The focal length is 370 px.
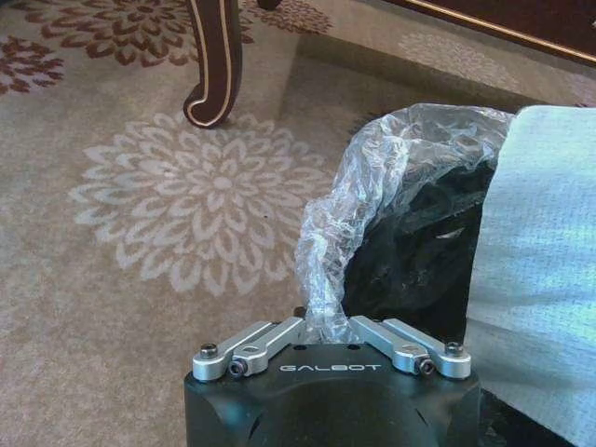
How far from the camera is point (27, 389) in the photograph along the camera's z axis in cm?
39.2

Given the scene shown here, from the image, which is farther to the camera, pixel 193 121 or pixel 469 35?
pixel 469 35

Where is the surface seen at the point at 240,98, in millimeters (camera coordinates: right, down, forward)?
(-143, -305, 844)

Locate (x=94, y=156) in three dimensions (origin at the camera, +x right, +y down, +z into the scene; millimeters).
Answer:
(-358, -128, 626)

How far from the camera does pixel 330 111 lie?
2.945ft

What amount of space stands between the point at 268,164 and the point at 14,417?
52.4 cm

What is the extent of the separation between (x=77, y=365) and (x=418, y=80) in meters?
1.14

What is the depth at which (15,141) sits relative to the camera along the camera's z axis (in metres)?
0.60

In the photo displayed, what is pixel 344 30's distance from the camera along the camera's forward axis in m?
1.26

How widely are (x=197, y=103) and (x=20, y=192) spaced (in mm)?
332

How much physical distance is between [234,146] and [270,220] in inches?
7.77

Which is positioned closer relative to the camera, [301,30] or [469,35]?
[301,30]

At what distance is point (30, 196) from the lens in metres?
0.55

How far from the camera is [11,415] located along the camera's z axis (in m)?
0.38

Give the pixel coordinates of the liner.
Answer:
[372, 177]

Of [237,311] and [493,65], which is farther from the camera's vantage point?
[493,65]

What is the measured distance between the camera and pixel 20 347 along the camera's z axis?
0.41m

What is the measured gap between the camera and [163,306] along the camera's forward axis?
1.599 ft
